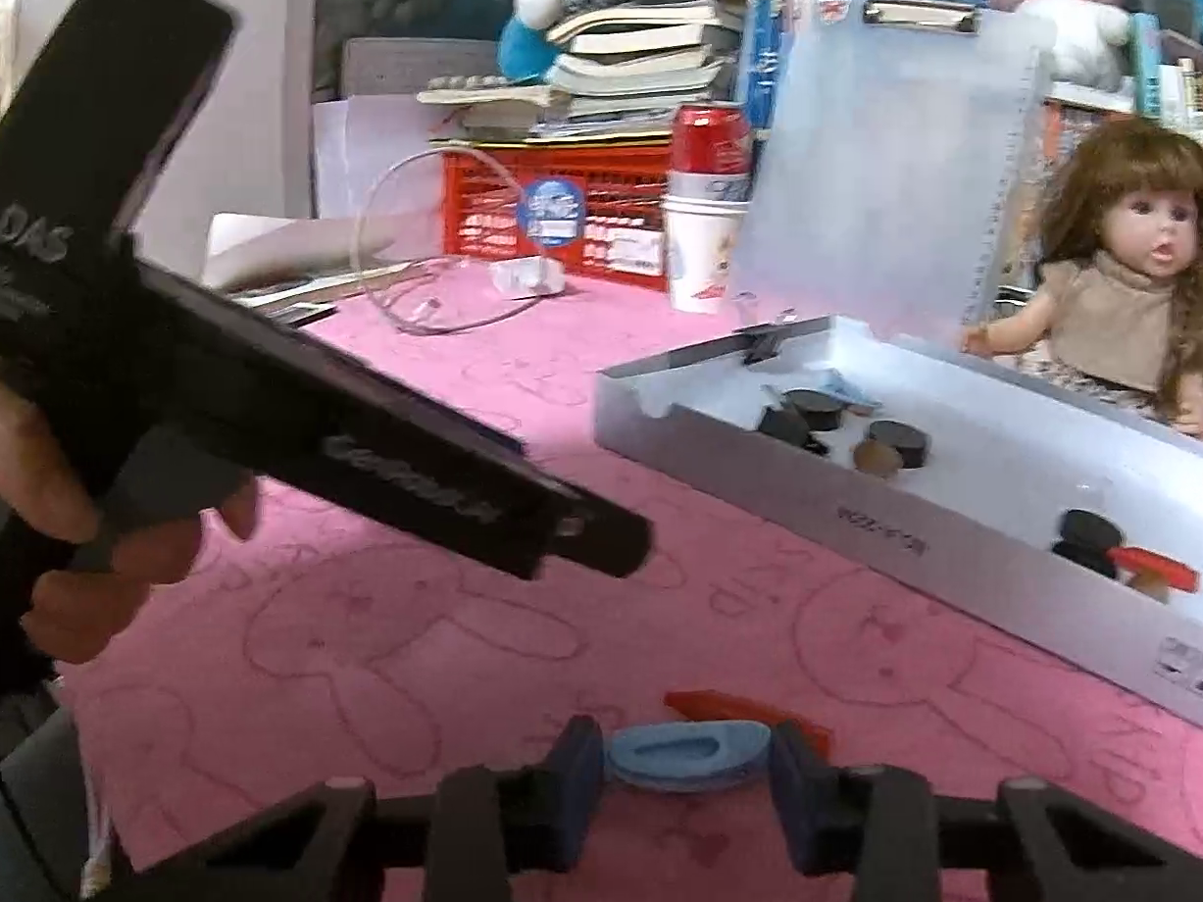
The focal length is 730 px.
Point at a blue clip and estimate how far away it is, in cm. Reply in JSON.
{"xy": [673, 755], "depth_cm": 16.2}
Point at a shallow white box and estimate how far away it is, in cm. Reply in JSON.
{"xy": [967, 529], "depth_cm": 23.6}
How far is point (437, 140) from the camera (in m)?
0.755
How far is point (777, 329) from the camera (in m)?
0.422
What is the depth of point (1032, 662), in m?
0.228
